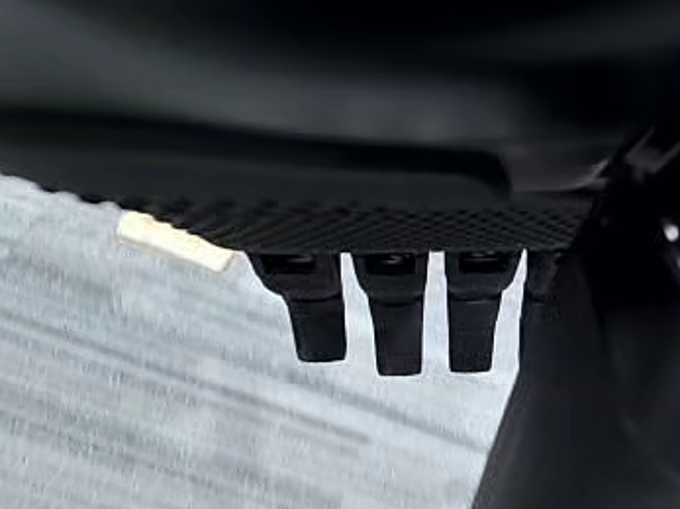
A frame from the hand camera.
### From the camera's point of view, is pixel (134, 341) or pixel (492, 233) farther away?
pixel (134, 341)

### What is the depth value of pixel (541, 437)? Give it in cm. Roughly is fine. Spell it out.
seven centimetres

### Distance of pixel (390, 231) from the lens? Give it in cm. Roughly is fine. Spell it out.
nine centimetres

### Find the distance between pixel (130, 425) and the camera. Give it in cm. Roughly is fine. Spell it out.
sixty-nine centimetres

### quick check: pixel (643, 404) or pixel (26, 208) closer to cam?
pixel (643, 404)

